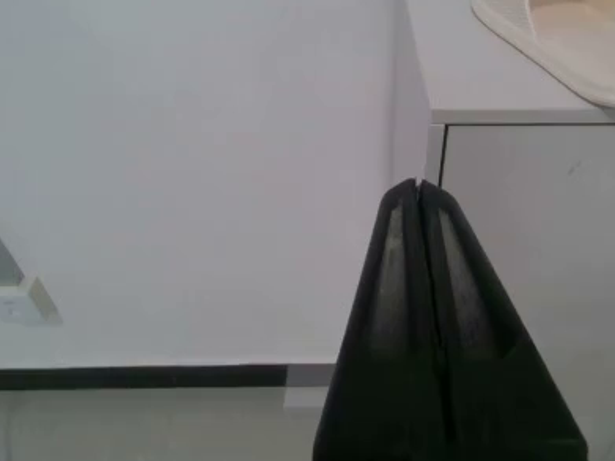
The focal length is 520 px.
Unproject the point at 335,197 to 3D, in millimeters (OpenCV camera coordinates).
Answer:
(33, -37, 570)

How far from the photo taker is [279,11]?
0.450 meters

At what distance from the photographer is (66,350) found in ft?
2.572

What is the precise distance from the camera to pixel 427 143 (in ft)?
0.819

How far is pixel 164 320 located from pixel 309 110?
0.381 meters

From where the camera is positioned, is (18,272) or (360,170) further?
(18,272)

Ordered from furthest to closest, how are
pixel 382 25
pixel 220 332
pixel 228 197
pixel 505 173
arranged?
pixel 220 332
pixel 228 197
pixel 382 25
pixel 505 173

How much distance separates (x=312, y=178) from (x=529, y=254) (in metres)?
0.298

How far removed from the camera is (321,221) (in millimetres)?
593

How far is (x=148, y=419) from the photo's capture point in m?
0.807

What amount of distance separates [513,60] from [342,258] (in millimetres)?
390

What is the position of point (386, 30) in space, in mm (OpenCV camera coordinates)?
(70, -179, 448)

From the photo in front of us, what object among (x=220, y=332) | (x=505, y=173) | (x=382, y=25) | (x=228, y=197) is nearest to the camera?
(x=505, y=173)

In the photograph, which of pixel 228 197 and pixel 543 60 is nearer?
pixel 543 60

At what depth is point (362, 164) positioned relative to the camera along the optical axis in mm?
539

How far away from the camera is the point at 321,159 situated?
53.9cm

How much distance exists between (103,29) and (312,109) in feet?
0.641

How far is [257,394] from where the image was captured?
821 mm

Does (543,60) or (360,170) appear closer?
(543,60)

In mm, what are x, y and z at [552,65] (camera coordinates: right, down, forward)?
(128, -87, 251)

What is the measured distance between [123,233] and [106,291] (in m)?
0.112

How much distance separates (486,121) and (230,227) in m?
0.414

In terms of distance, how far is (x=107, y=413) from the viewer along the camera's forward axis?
2.687 ft
